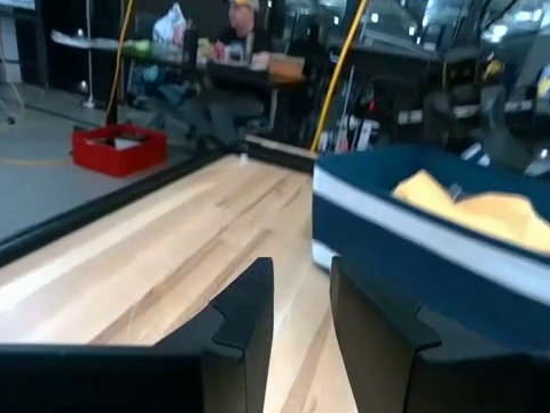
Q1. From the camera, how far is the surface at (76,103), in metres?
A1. 3.788

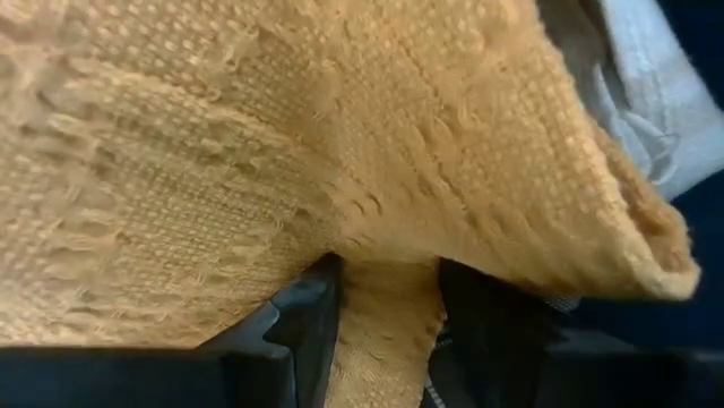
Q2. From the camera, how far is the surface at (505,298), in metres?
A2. 0.072

